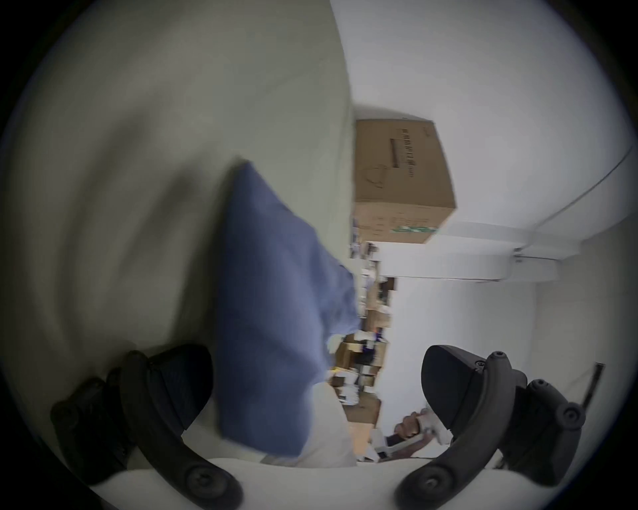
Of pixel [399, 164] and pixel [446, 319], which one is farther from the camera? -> pixel [446, 319]
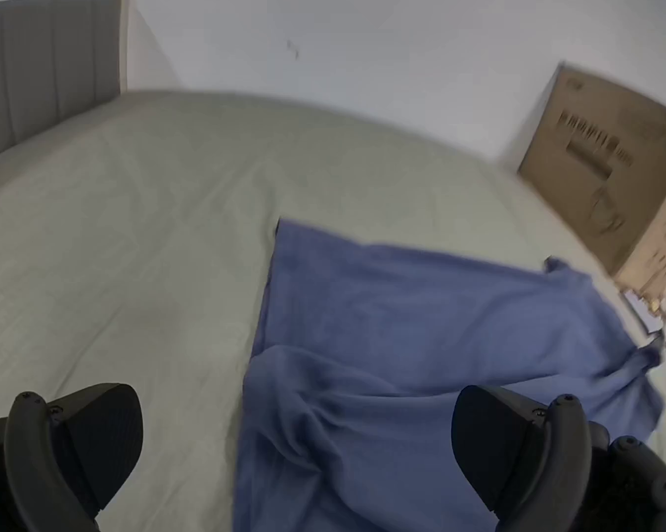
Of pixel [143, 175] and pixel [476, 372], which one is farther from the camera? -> pixel [143, 175]
